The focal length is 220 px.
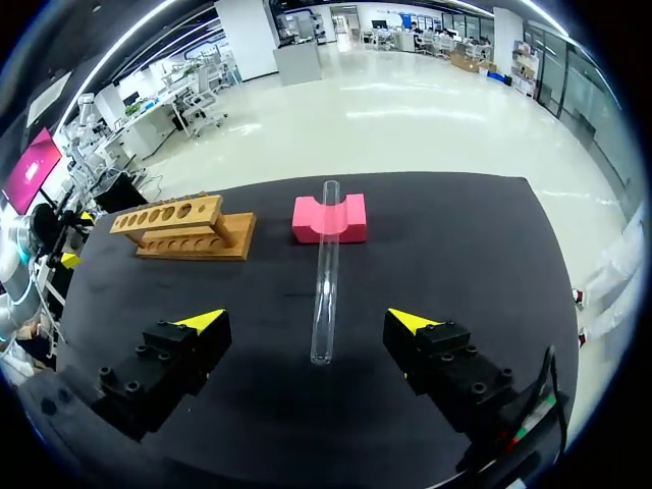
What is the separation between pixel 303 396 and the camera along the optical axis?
163mm

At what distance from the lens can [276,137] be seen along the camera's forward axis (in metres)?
2.009

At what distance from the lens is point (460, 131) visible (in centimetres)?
163.3

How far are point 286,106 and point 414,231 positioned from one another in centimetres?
283.7

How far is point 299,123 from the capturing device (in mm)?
2090

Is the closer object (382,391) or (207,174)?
(382,391)

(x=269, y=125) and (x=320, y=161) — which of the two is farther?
(x=269, y=125)

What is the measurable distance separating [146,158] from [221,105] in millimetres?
1679

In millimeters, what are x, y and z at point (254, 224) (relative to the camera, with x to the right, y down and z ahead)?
(-79, -17, 286)

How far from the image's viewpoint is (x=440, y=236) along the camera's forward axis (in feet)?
0.755

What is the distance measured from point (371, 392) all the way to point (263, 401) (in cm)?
10.5

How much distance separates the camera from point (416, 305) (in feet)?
0.637

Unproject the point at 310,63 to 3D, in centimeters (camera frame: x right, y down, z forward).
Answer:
(-3.7, -282.6, 266.9)

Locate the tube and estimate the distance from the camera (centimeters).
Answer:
(325, 274), 22.7 centimeters

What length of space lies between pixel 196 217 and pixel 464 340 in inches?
9.23

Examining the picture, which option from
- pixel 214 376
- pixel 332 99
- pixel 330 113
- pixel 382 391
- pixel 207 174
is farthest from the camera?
pixel 332 99

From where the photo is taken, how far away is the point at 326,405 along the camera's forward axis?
15.5 cm

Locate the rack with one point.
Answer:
(183, 227)

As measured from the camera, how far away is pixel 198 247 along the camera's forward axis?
273 mm
